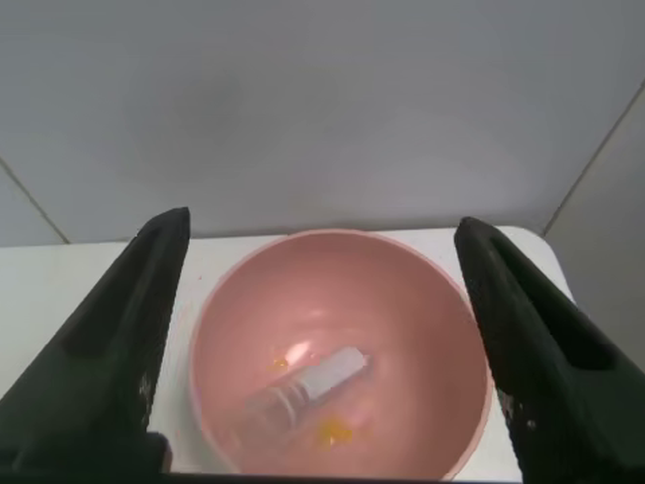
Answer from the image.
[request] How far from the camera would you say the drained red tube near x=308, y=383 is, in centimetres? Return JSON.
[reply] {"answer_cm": 23.0}
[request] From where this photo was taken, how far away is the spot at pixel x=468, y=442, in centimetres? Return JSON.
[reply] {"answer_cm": 19.6}
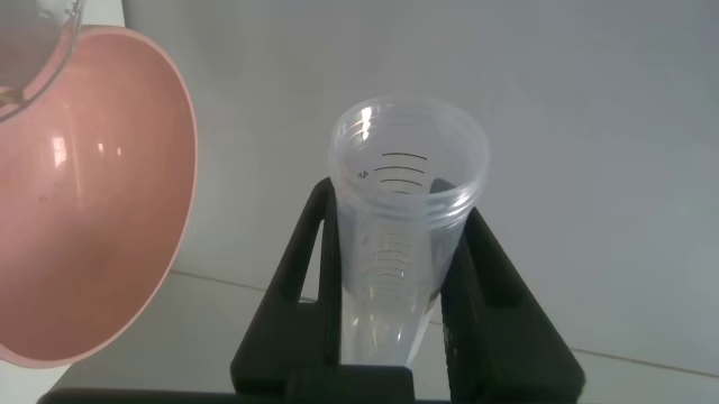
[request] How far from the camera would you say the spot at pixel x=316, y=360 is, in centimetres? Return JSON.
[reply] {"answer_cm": 6.8}
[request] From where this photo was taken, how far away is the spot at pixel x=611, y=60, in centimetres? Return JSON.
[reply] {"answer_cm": 24.1}
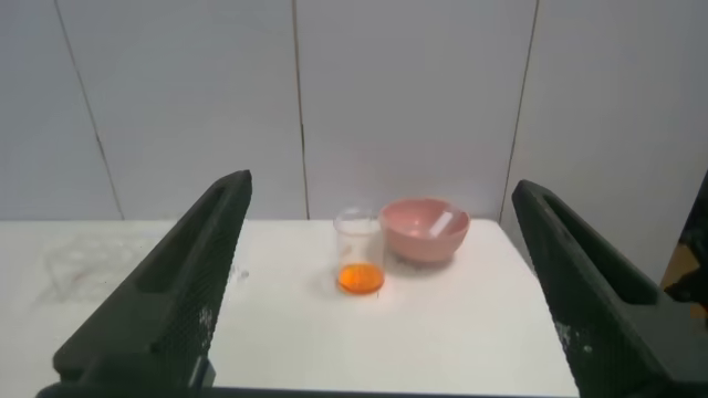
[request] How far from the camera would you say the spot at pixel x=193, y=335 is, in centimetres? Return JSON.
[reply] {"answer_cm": 7.8}
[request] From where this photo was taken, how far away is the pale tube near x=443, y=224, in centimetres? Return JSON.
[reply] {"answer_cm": 63.6}
